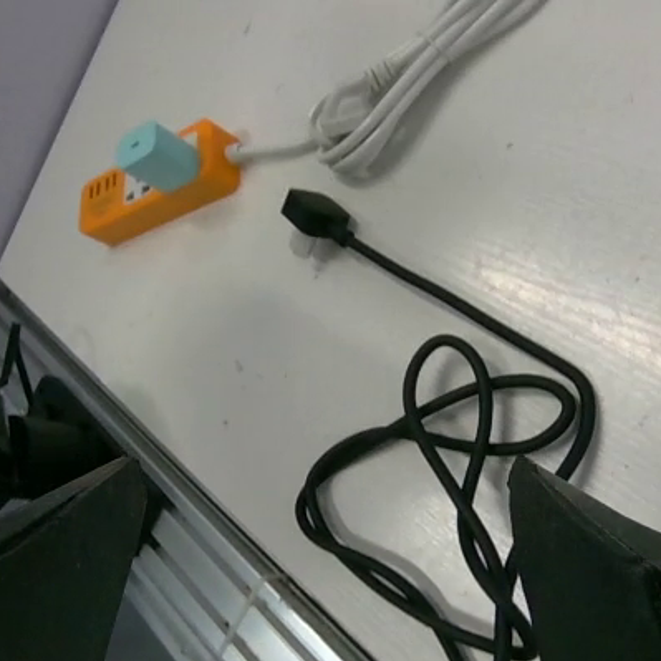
Question: If the black plug tows the orange power strip behind it, which way is the pair heading in the image, right or left?
Answer: right

Question: After a quarter turn to the right, which edge would the orange power strip be closer to, the bottom or top?
Answer: top

